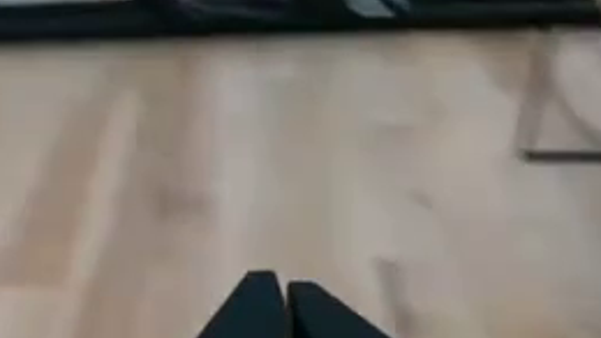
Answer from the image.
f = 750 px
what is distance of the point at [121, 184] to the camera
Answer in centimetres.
Maybe 50.8 cm.
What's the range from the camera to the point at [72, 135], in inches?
22.2 in, roughly.
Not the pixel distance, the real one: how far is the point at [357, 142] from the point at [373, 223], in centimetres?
About 9.8 cm apart.
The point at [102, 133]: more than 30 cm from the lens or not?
yes
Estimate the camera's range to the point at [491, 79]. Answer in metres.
0.654 m.
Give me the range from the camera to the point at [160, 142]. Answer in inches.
21.9 in from the camera.
